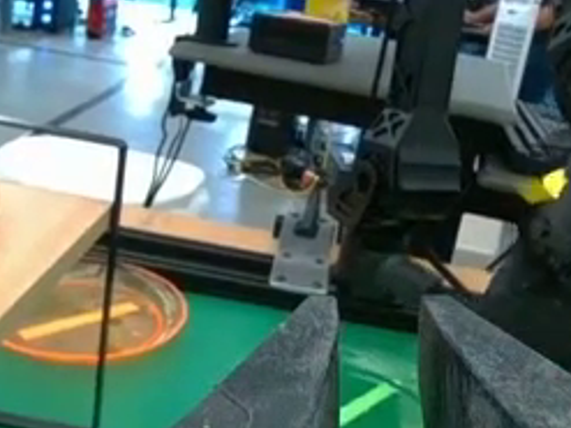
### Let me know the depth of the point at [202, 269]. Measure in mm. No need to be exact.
Roughly 649 mm.

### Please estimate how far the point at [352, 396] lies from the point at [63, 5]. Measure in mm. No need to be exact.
Roughly 4464 mm.

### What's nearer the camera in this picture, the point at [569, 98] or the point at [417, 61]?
The point at [569, 98].

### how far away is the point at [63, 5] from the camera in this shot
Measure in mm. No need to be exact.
Roughly 4539 mm.

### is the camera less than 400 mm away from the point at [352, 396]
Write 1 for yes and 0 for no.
0

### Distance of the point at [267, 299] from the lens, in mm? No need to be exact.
Roughly 633 mm.

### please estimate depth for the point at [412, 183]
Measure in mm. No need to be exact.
Roughly 600 mm.

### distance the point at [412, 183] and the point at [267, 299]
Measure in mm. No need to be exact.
Roughly 155 mm.

